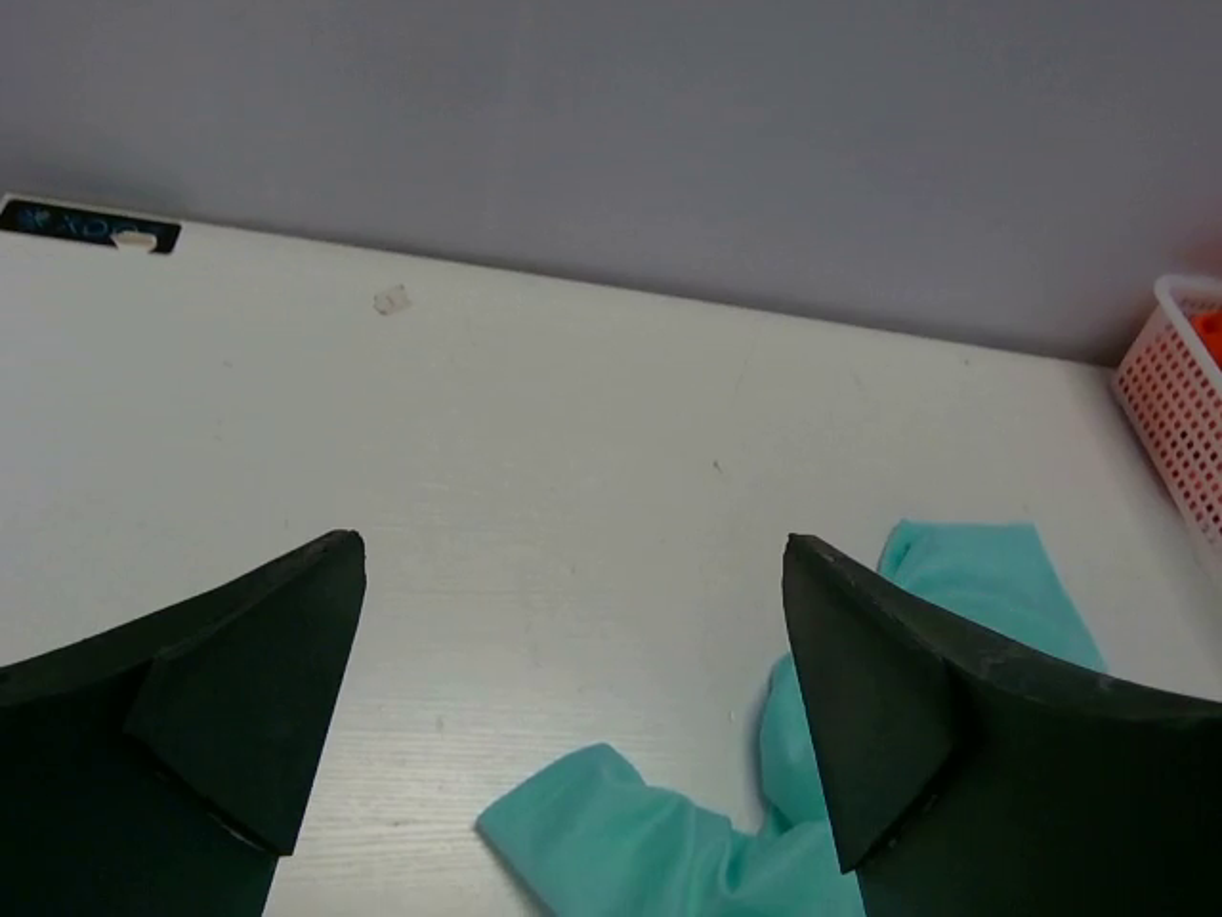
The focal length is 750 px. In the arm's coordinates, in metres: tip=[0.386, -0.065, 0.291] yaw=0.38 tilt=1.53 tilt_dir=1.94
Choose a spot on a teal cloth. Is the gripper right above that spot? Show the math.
Teal cloth: pixel (600, 841)
Going straight down, the gripper lands at: (432, 829)
Error right in the picture ≈ 0.080 m
Error up in the picture ≈ -0.004 m
Picture right, in the arm's axes = (cos(yaw), sin(yaw)) = (cos(0.38), sin(0.38)) = (0.929, 0.371)
Picture up, in the arm's axes = (-sin(yaw), cos(yaw)) = (-0.371, 0.929)
Move = error right × picture right + error up × picture up = 0.080 × (0.929, 0.371) + (-0.004) × (-0.371, 0.929) = (0.076, 0.026) m
New position = tip + move = (0.386, -0.065) + (0.076, 0.026) = (0.462, -0.039) m
Distance to move = √(0.076² + 0.026²) = 0.080 m
Lined up (within 0.02 m)? 0.080 ≥ 0.02, so no
